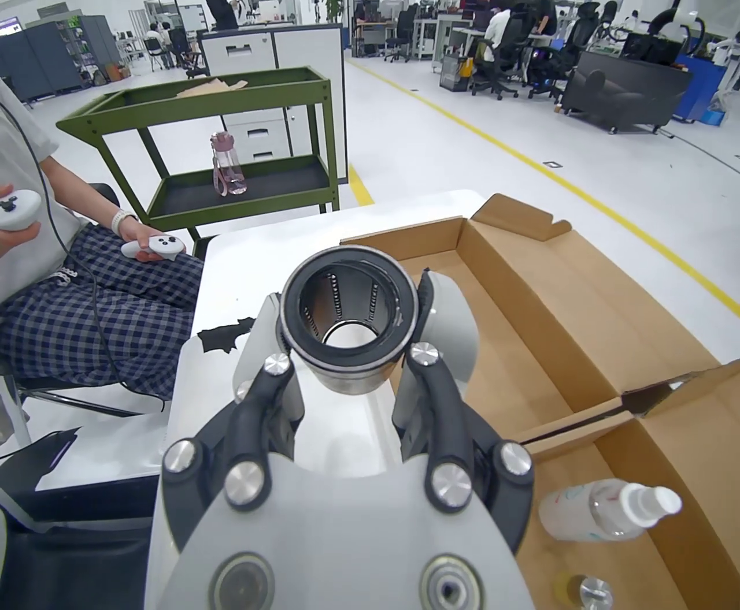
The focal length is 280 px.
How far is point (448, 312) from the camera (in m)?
0.100
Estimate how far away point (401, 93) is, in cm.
384.5
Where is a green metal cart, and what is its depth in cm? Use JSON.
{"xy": [188, 202], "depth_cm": 100.9}
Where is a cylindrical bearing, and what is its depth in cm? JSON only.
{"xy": [345, 285], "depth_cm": 12.6}
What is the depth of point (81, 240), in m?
0.582
